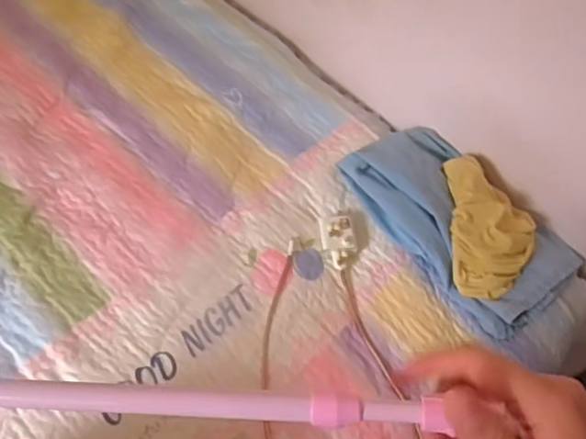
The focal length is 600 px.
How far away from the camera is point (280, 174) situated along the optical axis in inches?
40.99

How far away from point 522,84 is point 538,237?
0.256 m

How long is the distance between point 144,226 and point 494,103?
2.066ft

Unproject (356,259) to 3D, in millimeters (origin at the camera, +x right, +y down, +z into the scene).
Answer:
(102, 64, 962)

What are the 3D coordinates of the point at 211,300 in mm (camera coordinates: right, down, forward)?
(-122, 122, 898)

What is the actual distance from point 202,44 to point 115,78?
18.5cm

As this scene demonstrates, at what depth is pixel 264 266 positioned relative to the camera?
3.062ft

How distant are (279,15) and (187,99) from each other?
11.07 inches

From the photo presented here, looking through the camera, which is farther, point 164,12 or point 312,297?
point 164,12

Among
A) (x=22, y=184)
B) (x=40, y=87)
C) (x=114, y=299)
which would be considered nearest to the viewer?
(x=114, y=299)

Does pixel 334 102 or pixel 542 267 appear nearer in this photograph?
pixel 542 267

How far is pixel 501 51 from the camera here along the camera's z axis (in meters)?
0.990

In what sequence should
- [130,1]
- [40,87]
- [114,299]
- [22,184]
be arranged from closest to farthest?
[114,299], [22,184], [40,87], [130,1]

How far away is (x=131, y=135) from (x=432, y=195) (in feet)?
1.722

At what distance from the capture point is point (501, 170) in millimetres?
1074

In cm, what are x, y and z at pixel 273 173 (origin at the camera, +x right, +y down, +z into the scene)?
(-3.4, -8.1, 104.2)

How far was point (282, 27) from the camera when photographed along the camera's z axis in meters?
1.234

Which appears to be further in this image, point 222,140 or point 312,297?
point 222,140

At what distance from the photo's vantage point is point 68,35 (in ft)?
3.785

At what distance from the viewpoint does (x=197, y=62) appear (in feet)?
3.803

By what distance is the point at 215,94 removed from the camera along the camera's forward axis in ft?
3.683

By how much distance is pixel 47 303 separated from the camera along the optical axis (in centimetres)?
87.1

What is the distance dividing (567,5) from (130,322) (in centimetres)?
80.9
